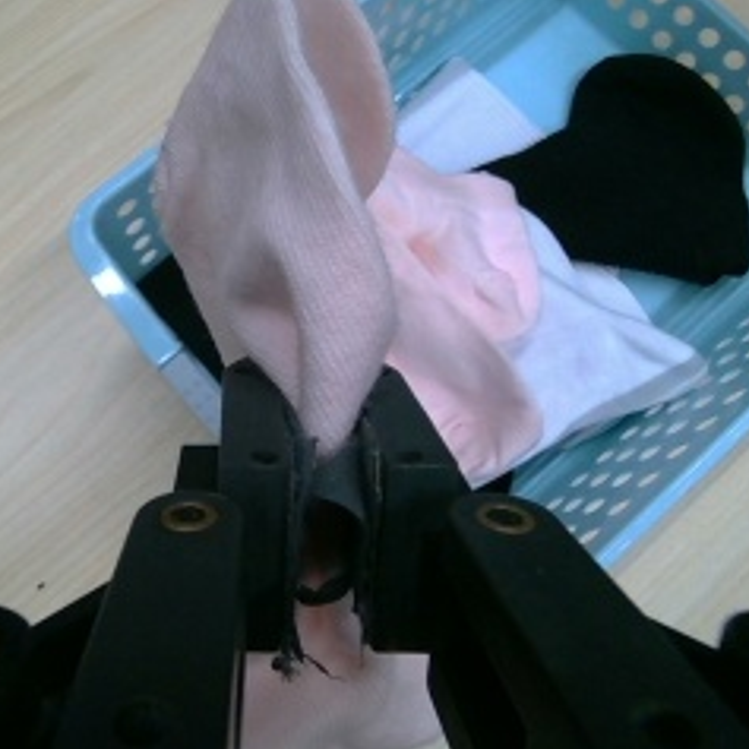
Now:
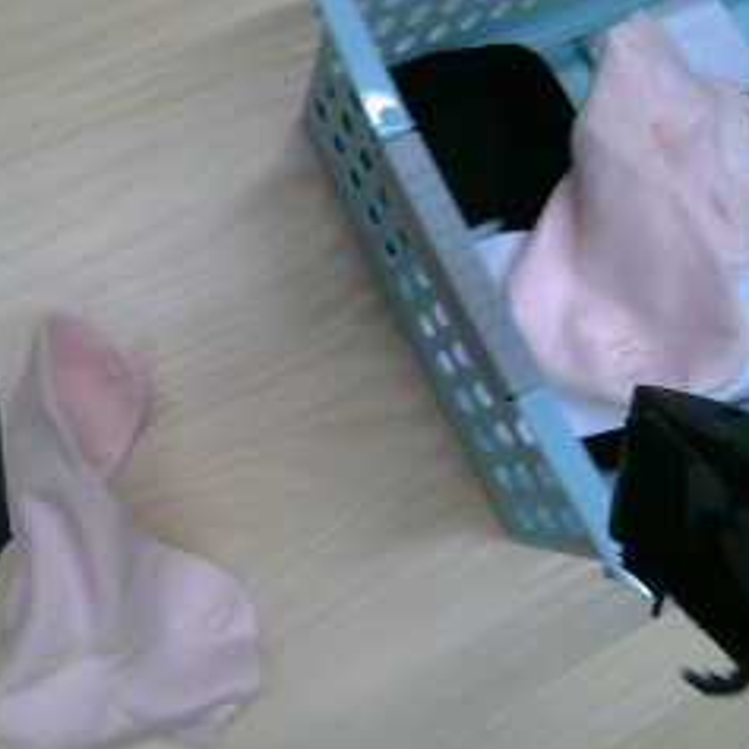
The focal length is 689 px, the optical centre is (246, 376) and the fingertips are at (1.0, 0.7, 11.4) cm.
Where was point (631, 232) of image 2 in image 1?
[422, 334]
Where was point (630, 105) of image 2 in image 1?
[386, 233]
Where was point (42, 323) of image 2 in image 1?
out of view
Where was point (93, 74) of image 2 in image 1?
out of view
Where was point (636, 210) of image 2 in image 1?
[419, 316]
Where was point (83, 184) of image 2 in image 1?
out of view
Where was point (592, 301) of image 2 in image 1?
[421, 387]
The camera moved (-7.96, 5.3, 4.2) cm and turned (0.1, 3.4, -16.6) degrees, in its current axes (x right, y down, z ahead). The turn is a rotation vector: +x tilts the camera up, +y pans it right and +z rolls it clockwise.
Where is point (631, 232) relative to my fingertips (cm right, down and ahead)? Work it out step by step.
Same point in image 1: (422, 334)
Lens distortion: small
Without the rotation = (422, 334) rotated by (-0.1, -3.4, 16.6) degrees = (384, 381)
Shift in x = 384 - 631 = -247 px
Pixels from centre = 384 - 246 = 138 px
Depth = (focal length × move right - pixels from centre × move ahead) / shift = (689 × (-7.96) - 138 × 4.2) / (-247) = (-5484.44 - 579.6) / (-247) = -6064.04 / (-247) = 24.6 cm
Right of the camera = (x - centre x) × depth / focal length = (631 - 246) × 24.6 / 689 = 13.7 cm
Down from the camera = (y - centre y) × depth / focal length = (232 - 376) × 24.6 / 689 = -5.1 cm
From the fingertips = (right, down, depth) - fingertips = (13.7, -5.1, 24.6) - (1.0, 0.7, 11.4) = (12.7, -5.8, 13.2) cm
Between the fingers? no
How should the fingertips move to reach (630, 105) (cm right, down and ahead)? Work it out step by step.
Same point in image 1: (386, 233)
Lens distortion: small
Without the rotation = (386, 233) rotated by (-0.1, -3.4, 16.6) degrees = (379, 275)
Shift in x = 379 - 630 = -251 px
Pixels from centre = 379 - 246 = 133 px
Depth = (focal length × move right - pixels from centre × move ahead) / shift = (689 × (-7.96) - 133 × 4.2) / (-251) = (-5484.44 - 558.6) / (-251) = -6043.04 / (-251) = 24.1 cm
Right of the camera ≈ 13.6 cm
Down from the camera ≈ -9.6 cm
From the fingertips = (right, down, depth) - fingertips = (13.6, -9.6, 24.1) - (1.0, 0.7, 11.4) = (12.6, -10.3, 12.7) cm
Between the fingers? no
